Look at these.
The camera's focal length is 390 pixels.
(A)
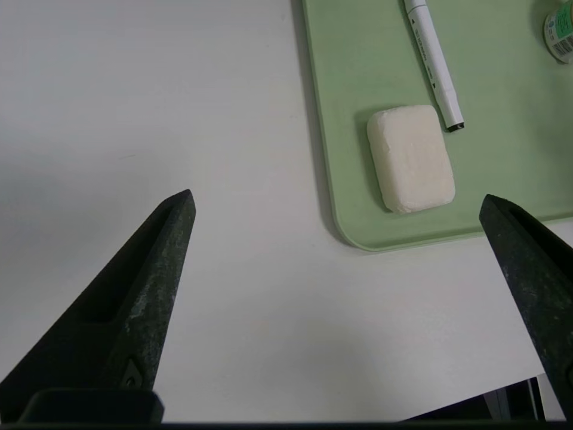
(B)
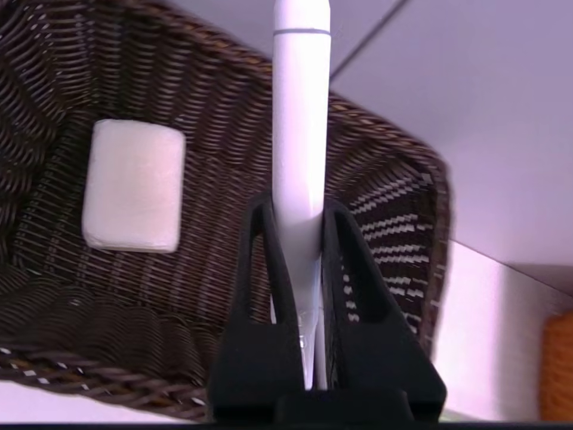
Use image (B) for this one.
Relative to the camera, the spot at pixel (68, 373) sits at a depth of six inches.
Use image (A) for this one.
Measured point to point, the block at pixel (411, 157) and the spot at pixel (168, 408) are ten inches apart.
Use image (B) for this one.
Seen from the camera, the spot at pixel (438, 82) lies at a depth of nine inches.
